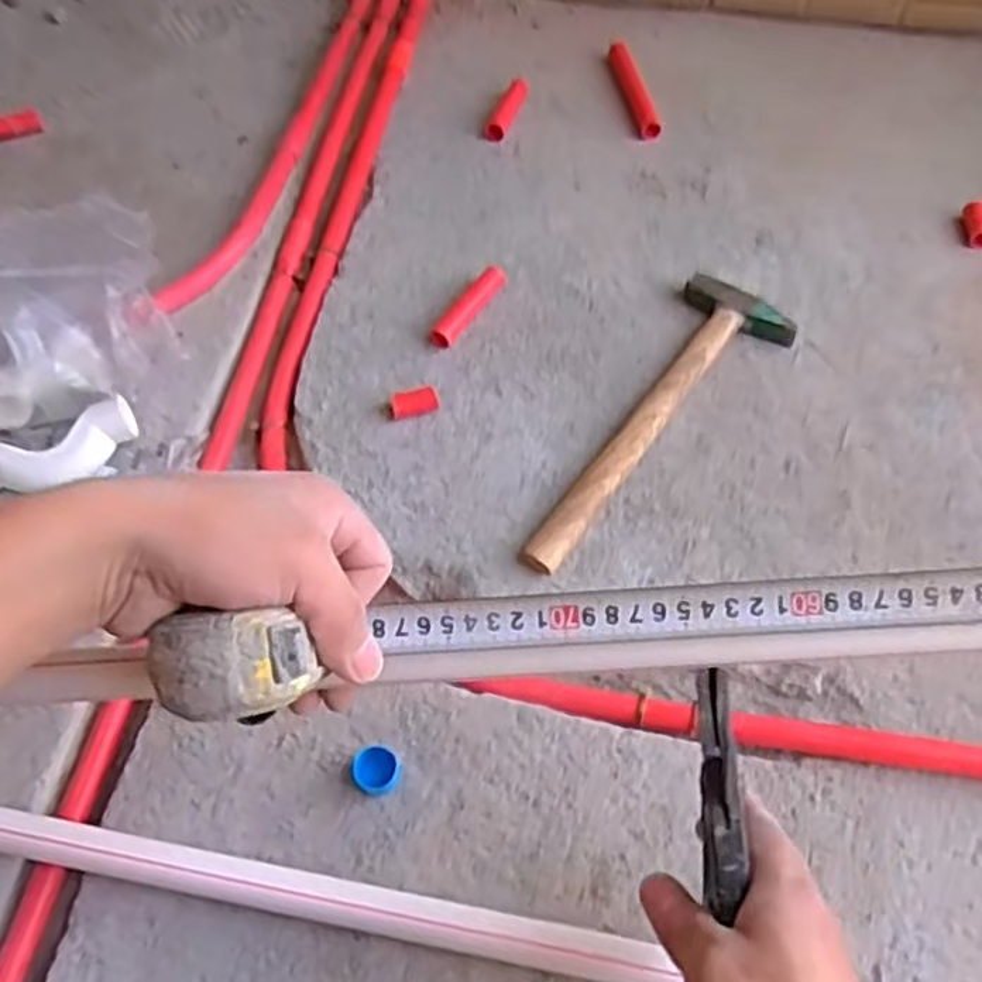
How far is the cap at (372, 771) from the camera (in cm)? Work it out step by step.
Edges: (349, 771), (401, 771)
True size ≈ 3.4 cm
Size in pixels = 401 − 349 = 52 px
Focal length ≈ 900 px
Distance = focal length × true size ÷ size in pixels = 900 × 3.4 ÷ 52 = 58.8 cm
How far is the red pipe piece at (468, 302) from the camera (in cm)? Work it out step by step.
Edges: (500, 268), (434, 345)
True size ≈ 8.8 cm
Size in pixels = √((500 − 434)² + (345 − 268)²) = 101 px
Distance = focal length × true size ÷ size in pixels = 900 × 8.8 ÷ 101 = 78.4 cm
